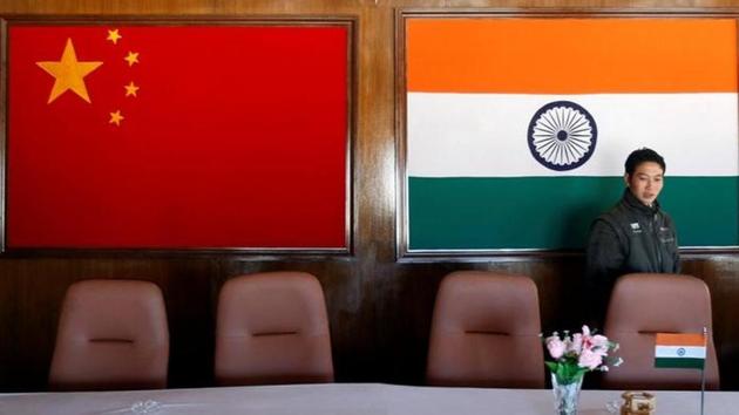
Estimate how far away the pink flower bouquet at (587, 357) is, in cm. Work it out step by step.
Endpoints: (545, 364), (619, 345)
Physical size ≈ 20.2 cm
Size in pixels = sqrt((619 - 545)^2 + (364 - 345)^2) = 76 px
Focal length ≈ 690 px
Depth = focal length * physical size / size in pixels = 690 * 20.2 / 76 = 183.4 cm
